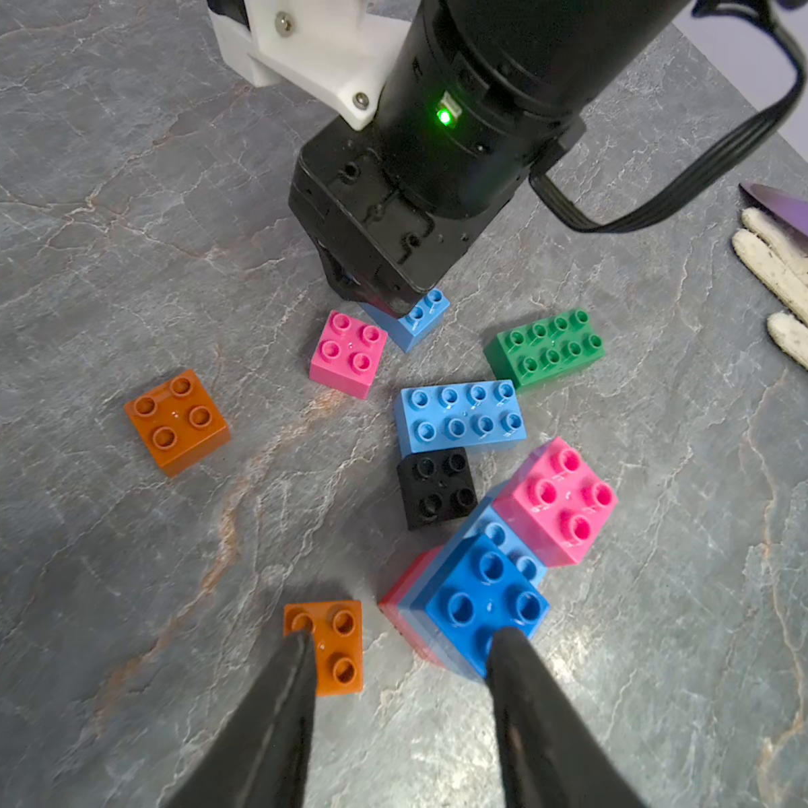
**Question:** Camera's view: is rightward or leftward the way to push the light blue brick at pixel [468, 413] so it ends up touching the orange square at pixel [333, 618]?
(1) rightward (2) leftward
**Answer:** (2)

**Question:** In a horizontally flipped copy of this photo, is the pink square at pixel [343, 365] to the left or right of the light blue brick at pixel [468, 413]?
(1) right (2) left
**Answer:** (1)

